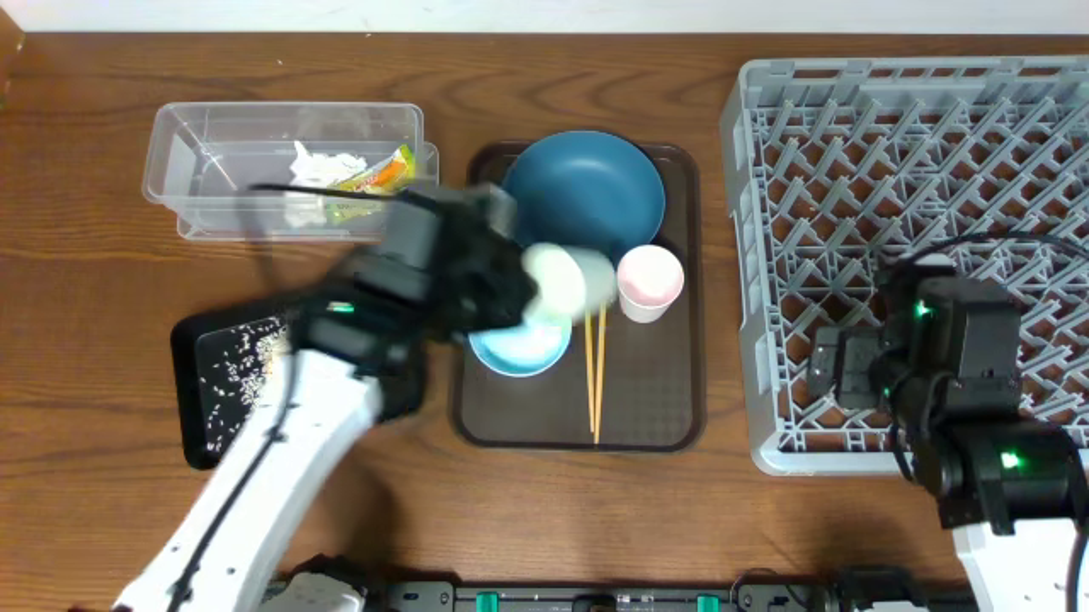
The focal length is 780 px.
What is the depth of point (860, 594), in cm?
67.8
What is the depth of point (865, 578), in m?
0.697
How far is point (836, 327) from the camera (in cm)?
65.0
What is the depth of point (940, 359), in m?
0.525
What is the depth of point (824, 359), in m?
0.659
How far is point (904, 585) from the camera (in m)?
0.686
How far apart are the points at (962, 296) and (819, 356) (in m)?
0.162
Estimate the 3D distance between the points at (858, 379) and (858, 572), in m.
0.195
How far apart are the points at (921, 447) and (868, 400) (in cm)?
14.9
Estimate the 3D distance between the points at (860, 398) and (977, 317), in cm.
16.9
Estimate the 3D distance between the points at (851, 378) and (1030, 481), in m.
0.191
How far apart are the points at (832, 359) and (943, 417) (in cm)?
15.0
